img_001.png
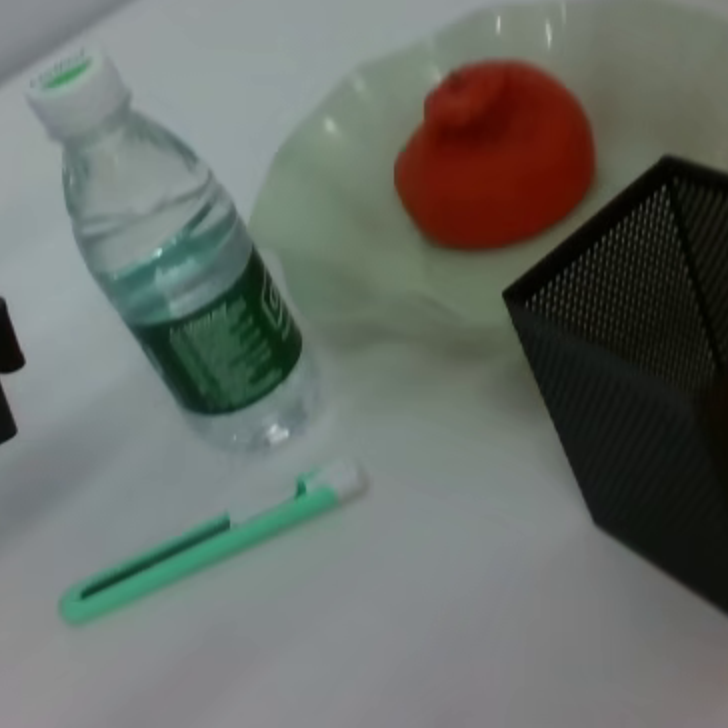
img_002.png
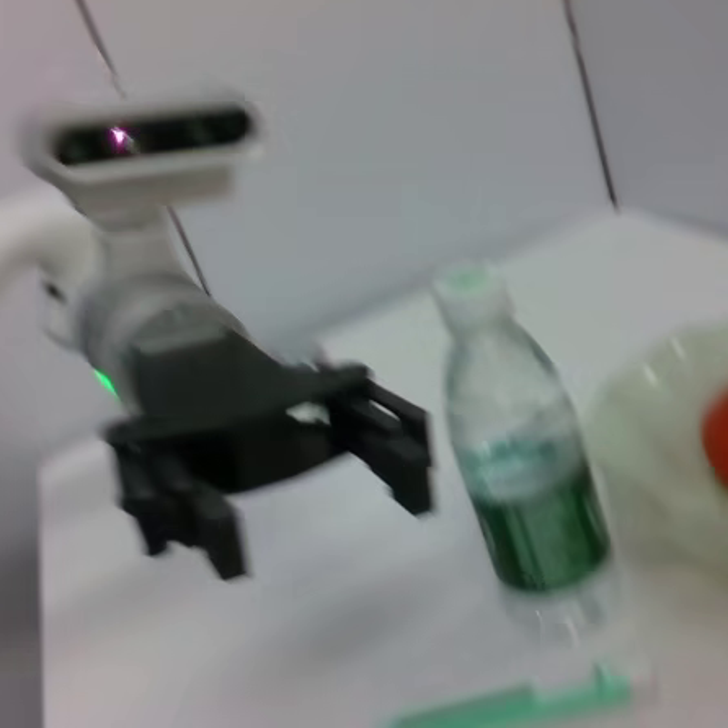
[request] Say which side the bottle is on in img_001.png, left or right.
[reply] Left
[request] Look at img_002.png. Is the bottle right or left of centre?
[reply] Right
